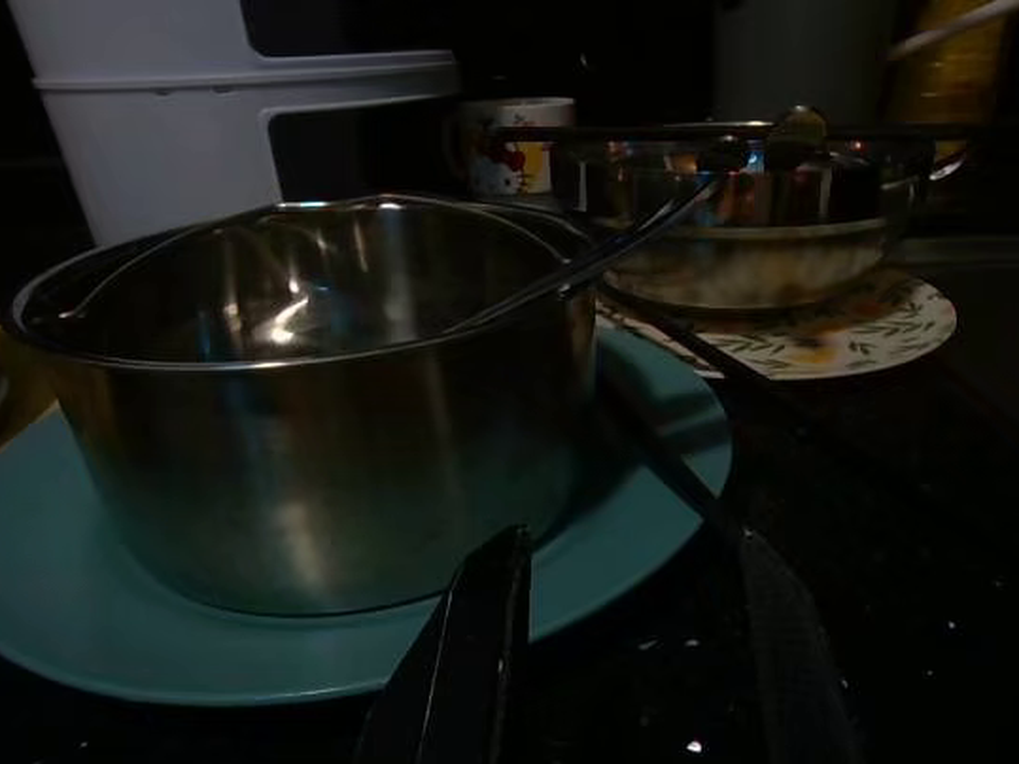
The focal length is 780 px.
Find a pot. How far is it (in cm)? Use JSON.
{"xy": [297, 452], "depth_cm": 16.0}
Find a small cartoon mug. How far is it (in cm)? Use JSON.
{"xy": [500, 169], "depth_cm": 53.7}
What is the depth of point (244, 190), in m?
0.394
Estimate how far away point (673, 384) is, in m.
0.254
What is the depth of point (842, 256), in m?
0.326
